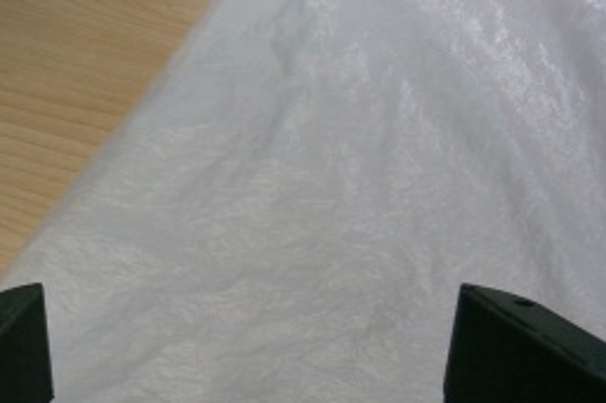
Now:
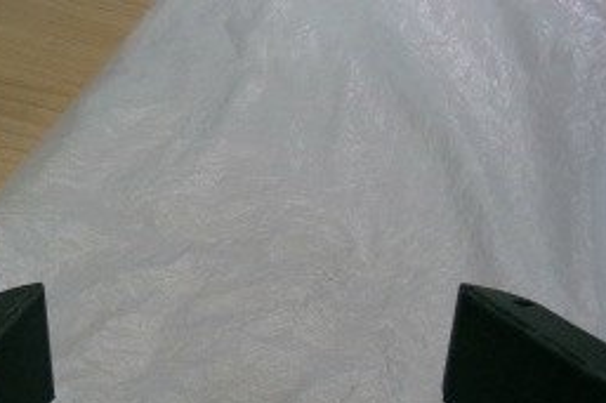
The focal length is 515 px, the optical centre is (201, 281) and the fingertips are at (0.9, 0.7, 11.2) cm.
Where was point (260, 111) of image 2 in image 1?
[311, 132]
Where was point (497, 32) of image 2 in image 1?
[553, 51]
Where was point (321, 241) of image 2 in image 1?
[381, 268]
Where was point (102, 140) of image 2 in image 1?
[152, 160]
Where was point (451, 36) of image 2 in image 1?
[505, 55]
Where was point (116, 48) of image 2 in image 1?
[161, 66]
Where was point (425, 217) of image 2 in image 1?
[488, 245]
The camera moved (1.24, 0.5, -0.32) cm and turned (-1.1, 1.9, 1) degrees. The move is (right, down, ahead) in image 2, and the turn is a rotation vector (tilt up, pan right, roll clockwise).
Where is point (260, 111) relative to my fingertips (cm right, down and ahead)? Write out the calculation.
In image 1: (311, 132)
Lens distortion: small
With the camera's turn undone = (311, 132) rotated by (1.1, -1.9, -1) degrees = (291, 120)
Parallax in x = 291 − 260 = 31 px
Pixels from centre = 291 − 201 = 90 px
Depth = (focal length × move right − pixels from centre × move ahead) / parallax = (515 × 1.24 − 90 × (-0.32)) / 31 = (638.6 − (-28.8)) / 31 = 667.4 / 31 = 21.5 cm
Right of the camera = (x − centre x) × depth / focal length = (260 − 201) × 21.5 / 515 = 2.5 cm
Down from the camera = (y − centre y) × depth / focal length = (111 − 281) × 21.5 / 515 = -7.1 cm
Offset = (right, down, depth) − fingertips = (2.5, -7.1, 21.5) − (0.9, 0.7, 11.2) = (1.6, -7.8, 10.3) cm
Between the fingers? no
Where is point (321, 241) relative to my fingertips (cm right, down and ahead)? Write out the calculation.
In image 1: (381, 268)
Lens distortion: small
With the camera's turn undone = (381, 268) rotated by (1.1, -1.9, -1) degrees = (362, 255)
Parallax in x = 362 − 321 = 41 px
Pixels from centre = 362 − 201 = 161 px
Depth = (focal length × move right − pixels from centre × move ahead) / parallax = (515 × 1.24 − 161 × (-0.32)) / 41 = (638.6 − (-51.52)) / 41 = 690.12 / 41 = 16.8 cm
Right of the camera = (x − centre x) × depth / focal length = (321 − 201) × 16.8 / 515 = 3.9 cm
Down from the camera = (y − centre y) × depth / focal length = (241 − 281) × 16.8 / 515 = -1.3 cm
Offset = (right, down, depth) − fingertips = (3.9, -1.3, 16.8) − (0.9, 0.7, 11.2) = (3.0, -2.0, 5.6) cm
Between the fingers? no
